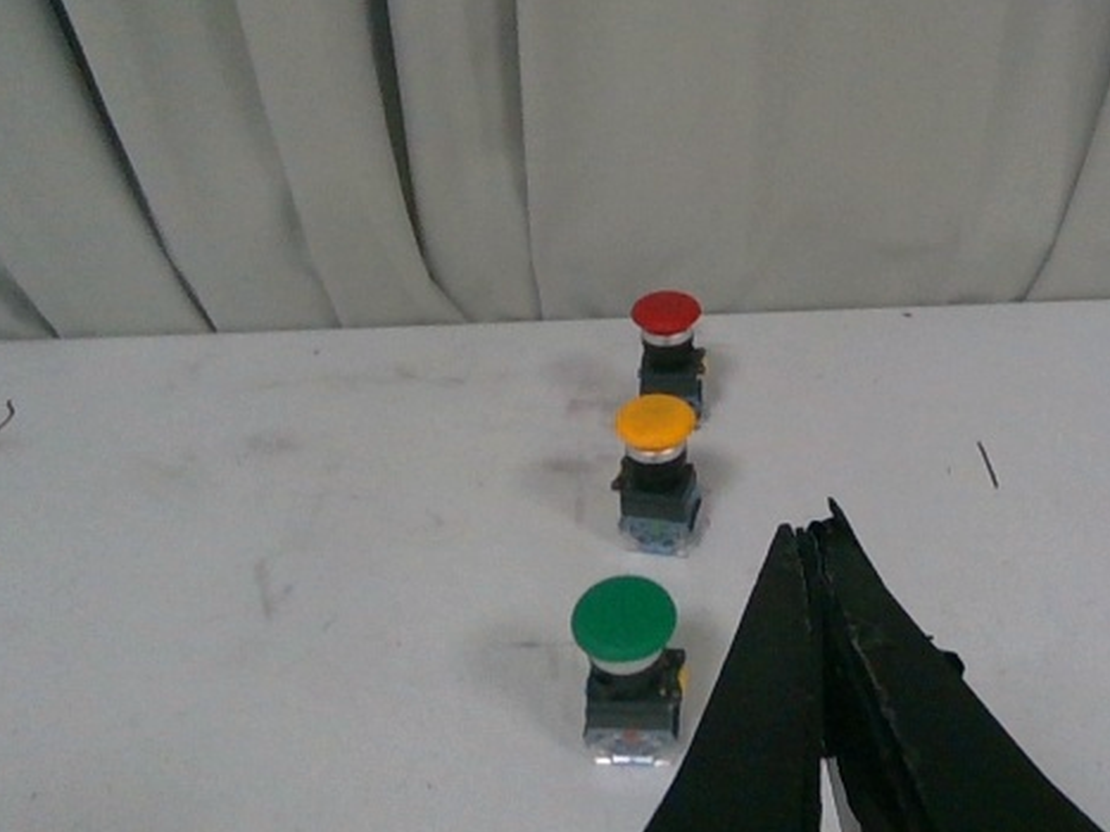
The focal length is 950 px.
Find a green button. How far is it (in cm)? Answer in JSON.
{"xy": [626, 614], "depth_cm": 33.6}
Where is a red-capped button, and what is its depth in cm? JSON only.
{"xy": [669, 312], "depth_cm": 50.8}
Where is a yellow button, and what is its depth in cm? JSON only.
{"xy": [657, 424], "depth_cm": 42.9}
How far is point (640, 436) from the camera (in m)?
0.423
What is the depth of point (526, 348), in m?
0.616
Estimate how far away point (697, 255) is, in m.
0.603
